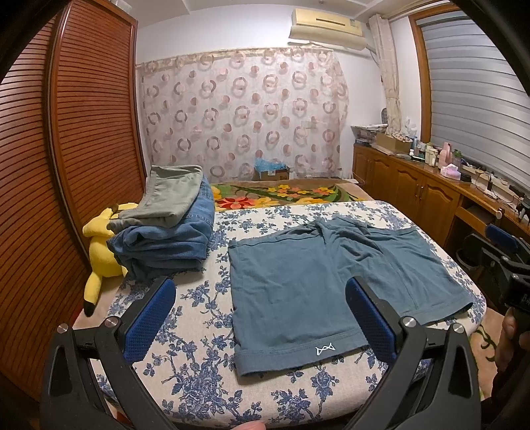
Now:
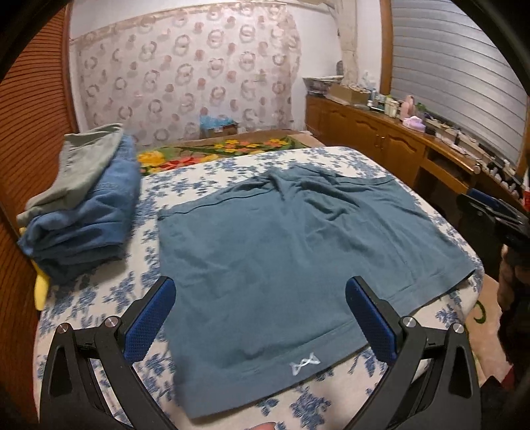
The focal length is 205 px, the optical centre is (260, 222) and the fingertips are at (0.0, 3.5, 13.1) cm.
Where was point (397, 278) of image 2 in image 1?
[402, 305]
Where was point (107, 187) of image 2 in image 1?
[196, 217]
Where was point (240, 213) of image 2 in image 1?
[292, 251]
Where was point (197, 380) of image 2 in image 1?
[250, 353]
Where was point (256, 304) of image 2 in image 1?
[298, 310]
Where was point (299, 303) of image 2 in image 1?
[327, 313]
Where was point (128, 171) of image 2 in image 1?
[210, 208]
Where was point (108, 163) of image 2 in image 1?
[195, 198]
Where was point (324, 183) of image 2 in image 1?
[357, 232]
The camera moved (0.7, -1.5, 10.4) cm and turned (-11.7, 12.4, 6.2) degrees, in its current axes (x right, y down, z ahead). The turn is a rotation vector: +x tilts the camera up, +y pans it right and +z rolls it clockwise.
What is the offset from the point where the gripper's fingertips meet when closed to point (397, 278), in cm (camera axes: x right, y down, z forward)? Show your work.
In image 1: (402, 305)
Lens distortion: too large to triangulate
Depth ≈ 19.3 cm
Right of the camera ≈ 16.0 cm
Down from the camera ≈ 6.5 cm
From the fingertips = (right, down, depth) - fingertips = (16.0, 6.5, 19.3) - (0.0, 3.5, 13.1) = (16.0, 3.0, 6.2) cm
Would the fingertips close on that exact spot? no
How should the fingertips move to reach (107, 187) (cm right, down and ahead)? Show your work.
In image 1: (196, 217)
Lens distortion: too large to triangulate
Depth ≈ 20.0 cm
Right of the camera ≈ -19.0 cm
Down from the camera ≈ -4.4 cm
From the fingertips = (right, down, depth) - fingertips = (-19.0, -4.4, 20.0) - (0.0, 3.5, 13.1) = (-19.0, -7.9, 6.9) cm
Would the fingertips close on that exact spot? no
